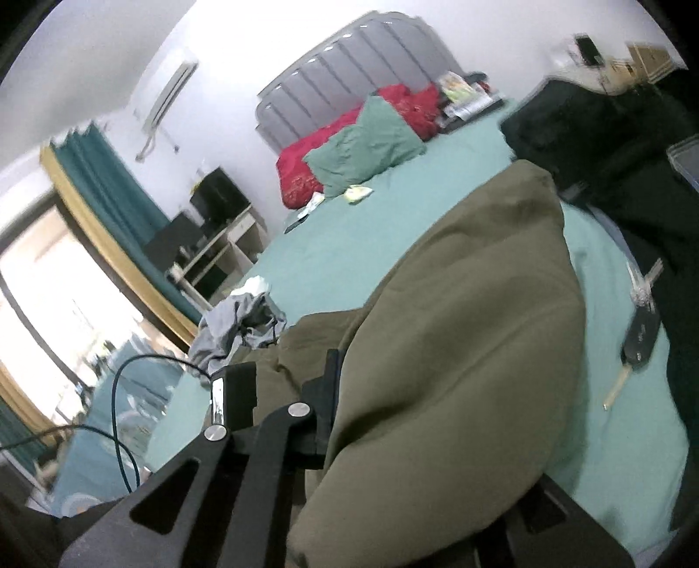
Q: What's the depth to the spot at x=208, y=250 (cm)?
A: 186 centimeters
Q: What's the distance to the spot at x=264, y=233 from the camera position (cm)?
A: 218 centimeters
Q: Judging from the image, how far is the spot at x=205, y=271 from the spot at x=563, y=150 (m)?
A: 2.04 meters
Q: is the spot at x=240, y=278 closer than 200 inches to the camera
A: yes
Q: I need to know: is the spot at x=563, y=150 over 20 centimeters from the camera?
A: yes
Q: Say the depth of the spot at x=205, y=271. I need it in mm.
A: 1776 millimeters
